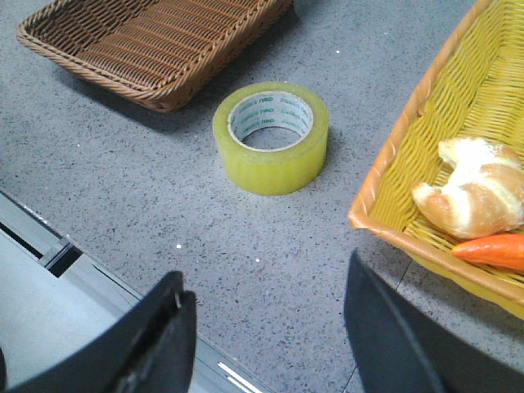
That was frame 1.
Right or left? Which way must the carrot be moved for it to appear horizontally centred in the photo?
left
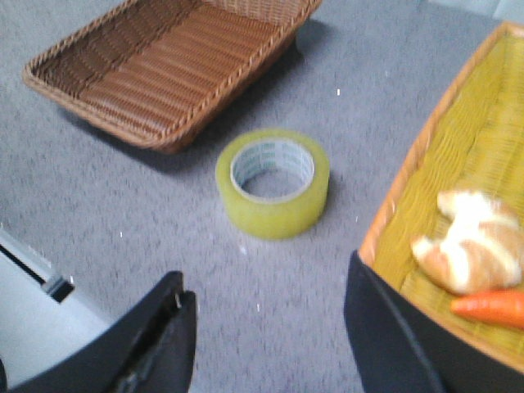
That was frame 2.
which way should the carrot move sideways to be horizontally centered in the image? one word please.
left
